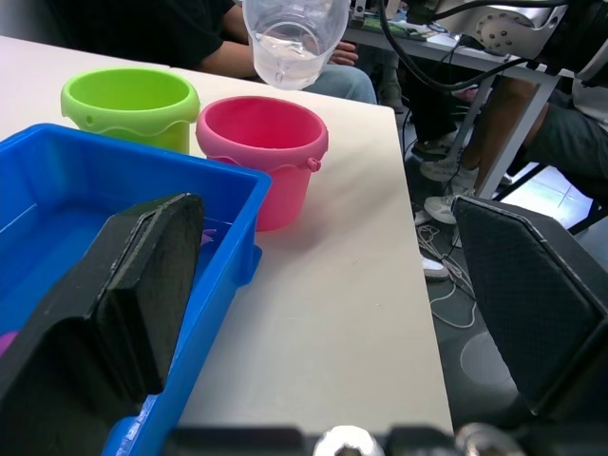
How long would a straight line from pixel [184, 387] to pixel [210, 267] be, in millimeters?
Around 65 mm.
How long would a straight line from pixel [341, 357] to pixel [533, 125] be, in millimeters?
Around 1199 mm.
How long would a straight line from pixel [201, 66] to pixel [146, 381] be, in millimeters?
Around 888 mm.
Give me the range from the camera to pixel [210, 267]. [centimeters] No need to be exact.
Roughly 19 cm.
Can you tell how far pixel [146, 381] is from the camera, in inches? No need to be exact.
Approximately 3 in.
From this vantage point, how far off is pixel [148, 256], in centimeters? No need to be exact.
Pixel [148, 256] sits about 6 cm away.
